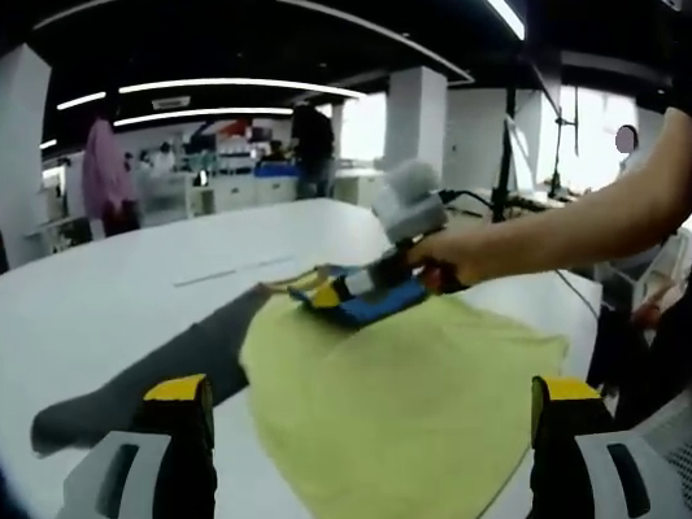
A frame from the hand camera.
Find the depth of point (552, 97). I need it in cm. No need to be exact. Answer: About 64cm
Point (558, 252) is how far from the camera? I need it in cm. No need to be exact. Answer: About 19cm
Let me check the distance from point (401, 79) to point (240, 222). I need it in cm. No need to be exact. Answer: About 440cm
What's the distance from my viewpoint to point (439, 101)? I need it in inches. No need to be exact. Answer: About 156in
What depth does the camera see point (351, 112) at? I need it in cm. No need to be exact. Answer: About 533cm
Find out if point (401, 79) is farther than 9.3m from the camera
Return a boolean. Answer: False
